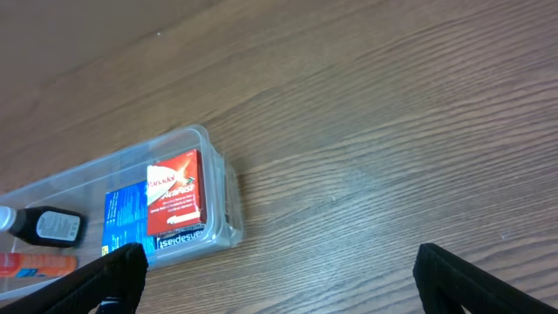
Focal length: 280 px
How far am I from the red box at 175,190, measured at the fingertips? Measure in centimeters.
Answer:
25.0 cm
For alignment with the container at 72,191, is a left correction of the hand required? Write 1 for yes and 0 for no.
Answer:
1
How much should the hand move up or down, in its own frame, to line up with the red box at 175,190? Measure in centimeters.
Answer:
down 9.6 cm
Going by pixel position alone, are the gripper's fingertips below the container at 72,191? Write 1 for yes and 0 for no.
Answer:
1
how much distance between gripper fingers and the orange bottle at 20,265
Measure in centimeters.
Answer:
41.7 cm
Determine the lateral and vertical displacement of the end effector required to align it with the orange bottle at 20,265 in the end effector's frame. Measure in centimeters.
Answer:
left 31.8 cm; down 19.7 cm
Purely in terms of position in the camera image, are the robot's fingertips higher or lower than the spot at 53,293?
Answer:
higher
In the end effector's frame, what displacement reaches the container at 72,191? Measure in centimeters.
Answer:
left 28.2 cm; down 13.4 cm; forward 25.7 cm
